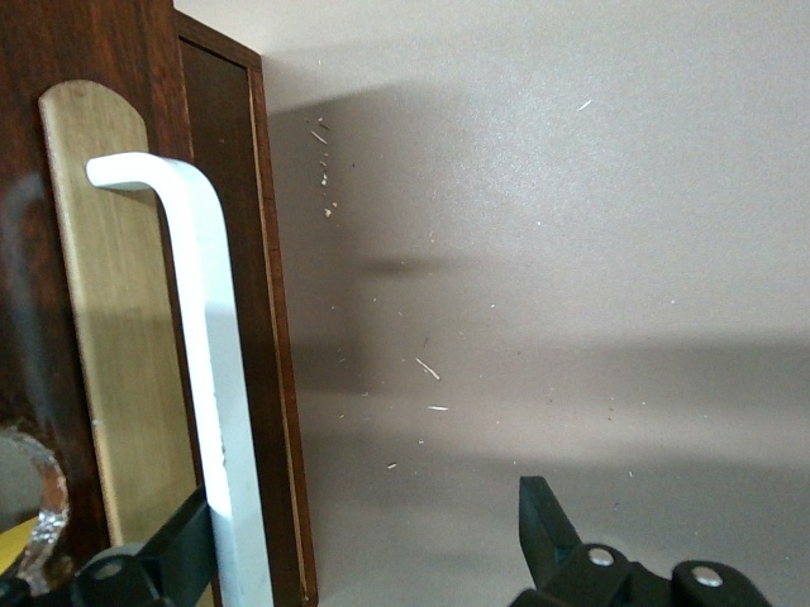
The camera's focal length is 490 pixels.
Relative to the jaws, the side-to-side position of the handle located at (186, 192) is 4.7 cm left.
